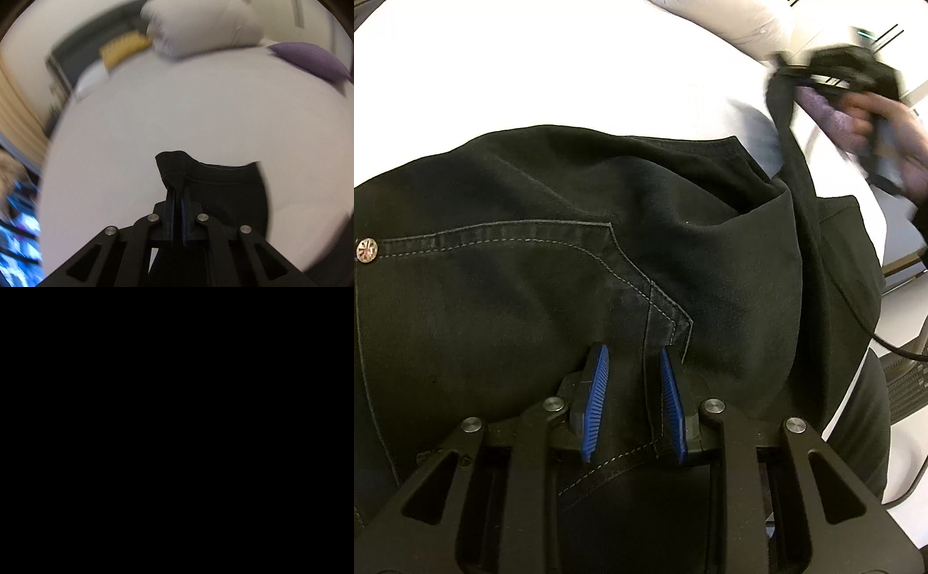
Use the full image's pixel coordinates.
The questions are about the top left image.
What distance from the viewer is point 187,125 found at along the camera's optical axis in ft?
1.116

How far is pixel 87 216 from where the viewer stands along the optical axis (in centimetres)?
25.4

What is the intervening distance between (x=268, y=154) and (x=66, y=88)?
1.914 meters

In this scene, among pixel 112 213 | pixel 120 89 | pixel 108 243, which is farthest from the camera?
pixel 120 89

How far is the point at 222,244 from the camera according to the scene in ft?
0.176

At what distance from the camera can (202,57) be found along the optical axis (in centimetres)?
63.6

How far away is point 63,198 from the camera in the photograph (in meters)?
0.318

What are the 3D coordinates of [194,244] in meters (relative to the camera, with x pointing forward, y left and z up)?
(0.063, -0.010, -0.056)

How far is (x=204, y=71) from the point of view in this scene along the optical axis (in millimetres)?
510

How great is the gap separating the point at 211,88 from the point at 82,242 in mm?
567

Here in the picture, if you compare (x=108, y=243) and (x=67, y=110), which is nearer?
(x=108, y=243)

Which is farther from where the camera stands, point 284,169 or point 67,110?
point 67,110

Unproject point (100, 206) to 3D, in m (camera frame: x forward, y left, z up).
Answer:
(0.262, 0.176, -0.142)

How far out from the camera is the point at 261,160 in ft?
0.737

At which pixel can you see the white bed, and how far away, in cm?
[176, 110], 39.3 cm

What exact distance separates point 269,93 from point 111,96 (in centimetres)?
72.6

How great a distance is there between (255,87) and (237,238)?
43.9 centimetres

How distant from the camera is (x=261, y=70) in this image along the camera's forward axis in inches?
16.80
